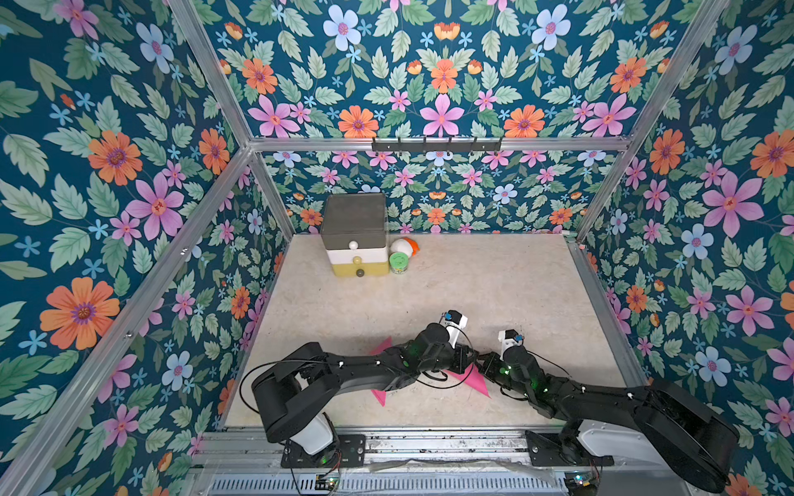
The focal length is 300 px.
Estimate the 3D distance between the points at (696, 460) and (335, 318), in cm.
88.5
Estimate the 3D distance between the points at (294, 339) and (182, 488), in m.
0.409
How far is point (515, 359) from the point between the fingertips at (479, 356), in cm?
14.1
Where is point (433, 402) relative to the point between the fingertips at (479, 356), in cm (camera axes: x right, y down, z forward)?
-12.3, 13.4, 2.1
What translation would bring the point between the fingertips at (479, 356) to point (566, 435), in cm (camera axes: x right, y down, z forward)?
15.8, 12.6, -15.0
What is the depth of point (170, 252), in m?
0.653
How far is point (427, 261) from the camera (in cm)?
113.9
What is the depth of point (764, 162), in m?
0.600
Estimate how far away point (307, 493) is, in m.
0.707
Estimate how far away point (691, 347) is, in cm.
76.7
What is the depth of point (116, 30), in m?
0.566
